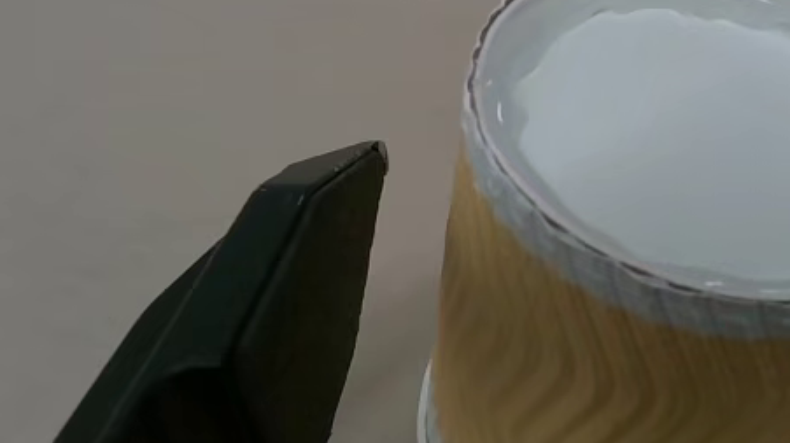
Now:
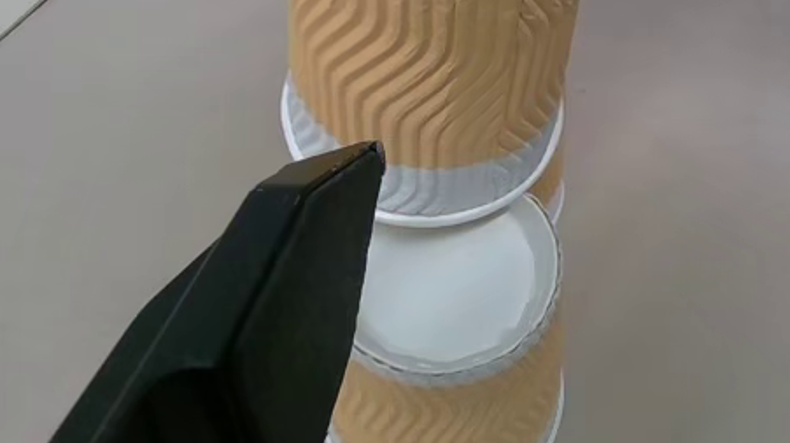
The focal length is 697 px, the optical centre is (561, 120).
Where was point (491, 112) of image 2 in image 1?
moved
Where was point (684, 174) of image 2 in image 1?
out of view
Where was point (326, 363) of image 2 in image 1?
on the gripper
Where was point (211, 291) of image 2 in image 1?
on the gripper
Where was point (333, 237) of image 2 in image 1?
on the gripper
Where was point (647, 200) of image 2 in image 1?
out of view
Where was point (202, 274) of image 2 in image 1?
on the gripper
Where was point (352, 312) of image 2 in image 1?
on the gripper
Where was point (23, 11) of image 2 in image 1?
out of view
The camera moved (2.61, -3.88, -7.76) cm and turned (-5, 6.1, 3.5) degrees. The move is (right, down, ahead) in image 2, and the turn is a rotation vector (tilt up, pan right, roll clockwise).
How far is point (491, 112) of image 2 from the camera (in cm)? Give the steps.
Same point in image 1: it moved, so can't triangulate
Depth by eye ≈ 13.7 cm
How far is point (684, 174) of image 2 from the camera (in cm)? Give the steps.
Same point in image 1: out of view, so can't triangulate
Depth by eye ≈ 28.0 cm
